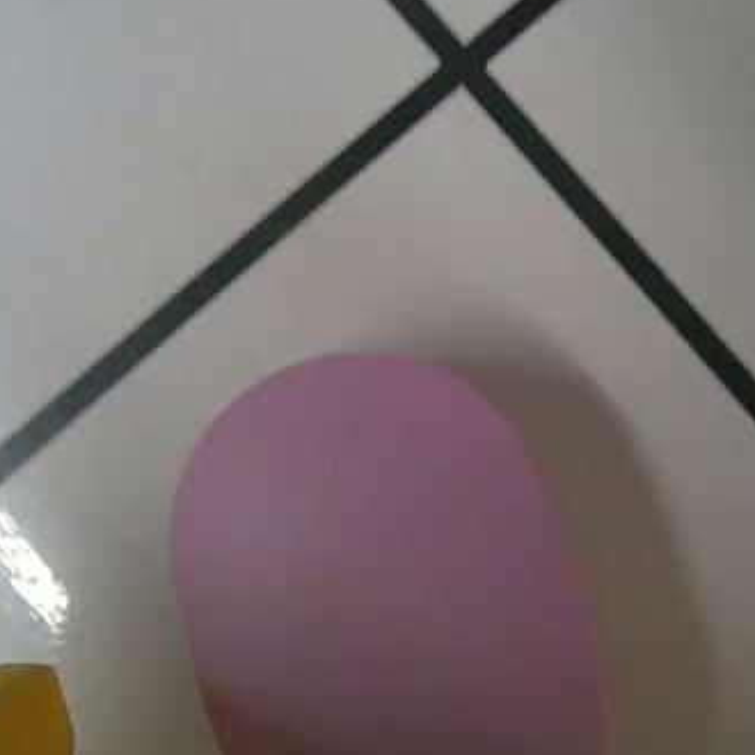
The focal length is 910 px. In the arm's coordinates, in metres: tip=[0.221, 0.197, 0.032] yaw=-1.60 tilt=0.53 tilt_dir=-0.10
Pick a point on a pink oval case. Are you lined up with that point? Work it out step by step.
Pink oval case: pixel (383, 573)
Going straight down, the gripper lands at: (469, 705)
Offset right in the picture ≈ -0.008 m
Offset up in the picture ≈ 0.014 m
Picture right, in the arm's axes = (cos(yaw), sin(yaw)) = (cos(-1.60), sin(-1.60)) = (-0.029, -1.000)
Picture up, in the arm's axes = (-sin(yaw), cos(yaw)) = (1.000, -0.029)
Move = offset right * picture right + offset up * picture up = -0.008 * (-0.029, -1.000) + 0.014 * (1.000, -0.029) = (0.014, 0.008) m
Target = tip + move = (0.221, 0.197) + (0.014, 0.008) = (0.235, 0.205) m
Distance to move = sqrt(0.014^2 + 0.008^2) = 0.016 m
Lined up (within 0.02 m)? 0.016 < 0.02, so yes
